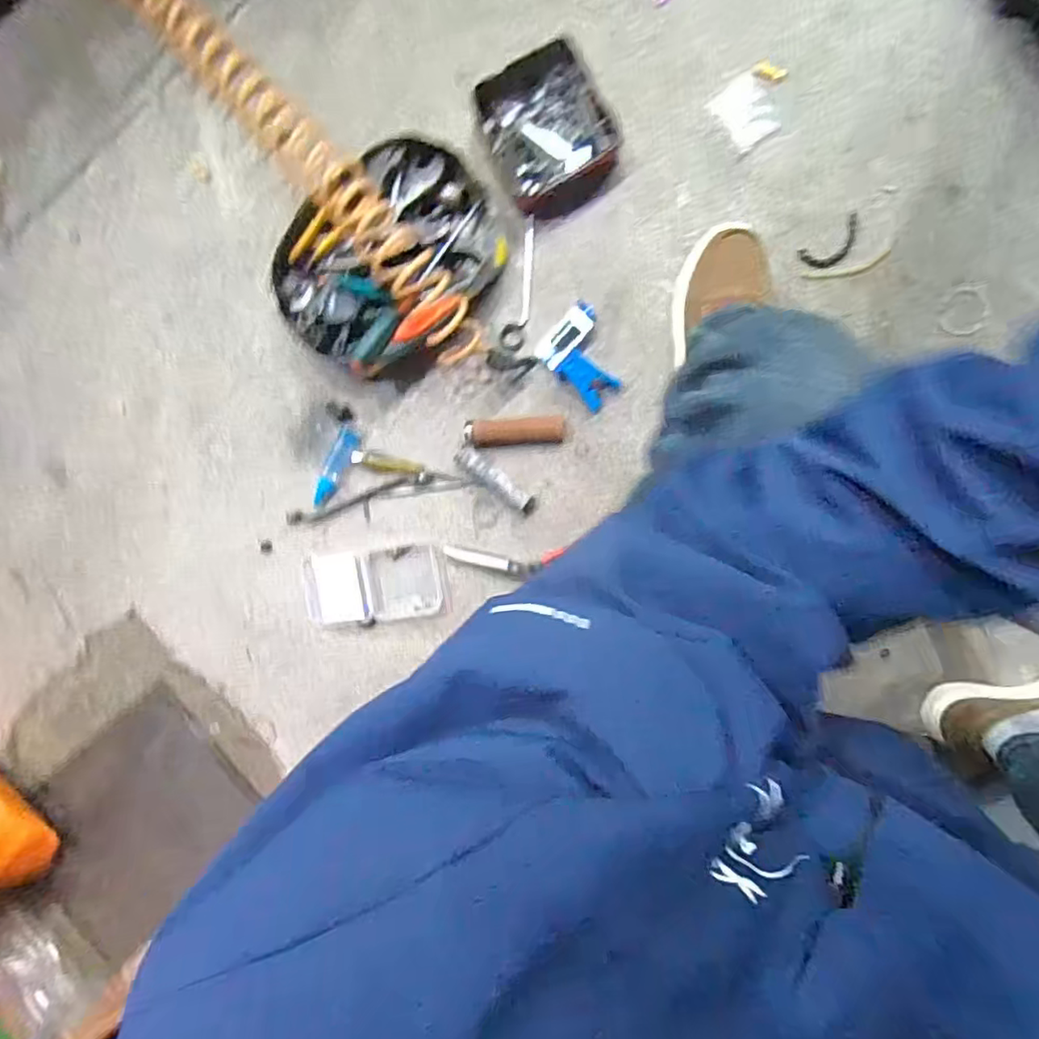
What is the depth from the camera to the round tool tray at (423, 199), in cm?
78.2
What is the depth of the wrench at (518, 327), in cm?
81.2
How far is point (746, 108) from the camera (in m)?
0.76
